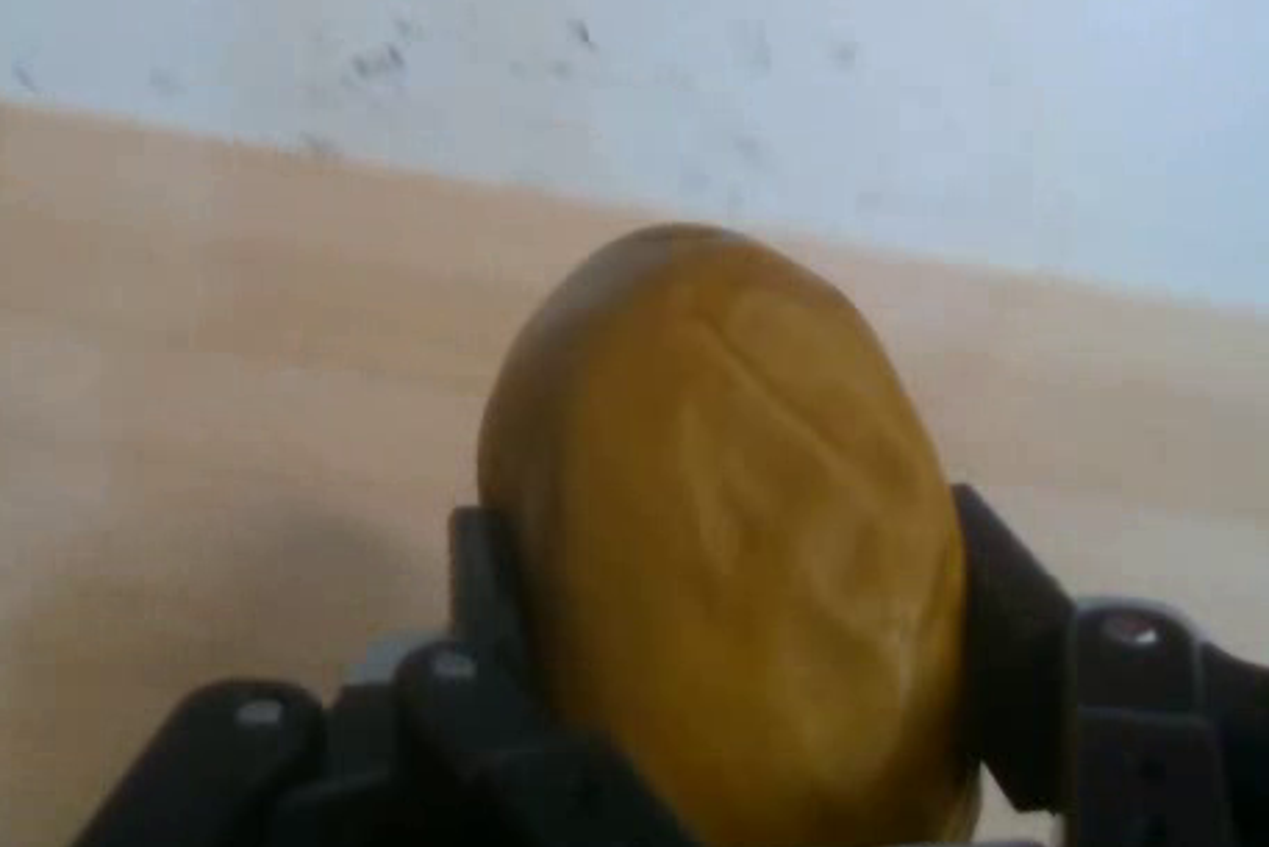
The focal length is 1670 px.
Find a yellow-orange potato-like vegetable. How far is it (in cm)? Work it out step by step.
Location: (709, 462)
Edges: (530, 625), (944, 487)
Apparent size = sqrt((944 - 530)**2 + (625 - 487)**2) = 436 px
Physical size ~ 4.2 cm
Depth = focal length * physical size / apparent size = 1670 * 4.2 / 436 = 16.1 cm
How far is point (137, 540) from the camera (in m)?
0.295
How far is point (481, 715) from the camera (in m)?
0.124
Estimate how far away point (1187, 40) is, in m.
0.384
